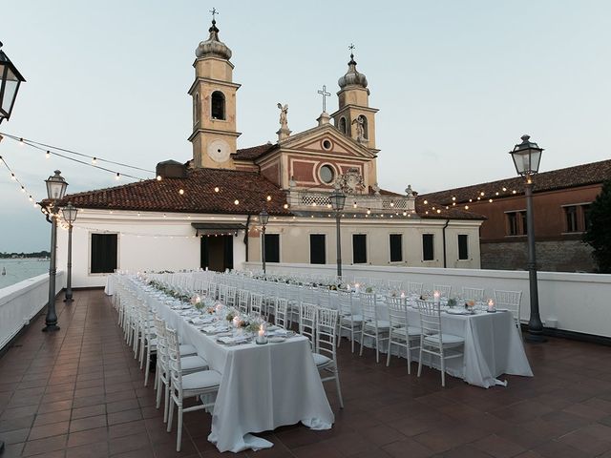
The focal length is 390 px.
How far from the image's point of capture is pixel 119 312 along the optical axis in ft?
32.7

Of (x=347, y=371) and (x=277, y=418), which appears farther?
(x=347, y=371)

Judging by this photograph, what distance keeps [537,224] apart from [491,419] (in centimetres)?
2720

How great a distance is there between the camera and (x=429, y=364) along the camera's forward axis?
224 inches

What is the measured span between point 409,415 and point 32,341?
7410mm

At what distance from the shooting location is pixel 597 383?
4789 mm

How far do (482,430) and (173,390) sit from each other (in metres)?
2.93

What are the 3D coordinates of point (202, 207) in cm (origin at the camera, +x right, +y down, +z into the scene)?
(-482, -101, 1842)

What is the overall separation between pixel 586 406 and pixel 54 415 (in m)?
5.61

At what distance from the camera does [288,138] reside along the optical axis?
76.6 feet

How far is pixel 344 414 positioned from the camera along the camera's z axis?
4.08m

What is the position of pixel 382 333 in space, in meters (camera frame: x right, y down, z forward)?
(1.34, 1.83, 6.86)

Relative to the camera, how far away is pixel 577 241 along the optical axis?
24.6 meters

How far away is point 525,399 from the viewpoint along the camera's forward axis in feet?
14.3

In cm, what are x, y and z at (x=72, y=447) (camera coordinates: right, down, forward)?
(-206, 193, 346)

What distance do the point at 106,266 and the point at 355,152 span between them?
1587 cm

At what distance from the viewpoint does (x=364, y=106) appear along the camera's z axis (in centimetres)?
3095

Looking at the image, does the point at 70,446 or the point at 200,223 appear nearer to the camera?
the point at 70,446

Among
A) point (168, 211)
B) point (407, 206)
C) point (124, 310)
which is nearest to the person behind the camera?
point (124, 310)

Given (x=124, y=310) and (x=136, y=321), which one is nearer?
(x=136, y=321)

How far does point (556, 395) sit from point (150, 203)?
1667cm

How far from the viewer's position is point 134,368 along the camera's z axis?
19.1 feet

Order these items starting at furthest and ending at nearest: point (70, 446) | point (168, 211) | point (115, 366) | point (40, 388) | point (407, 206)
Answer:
point (407, 206) → point (168, 211) → point (115, 366) → point (40, 388) → point (70, 446)
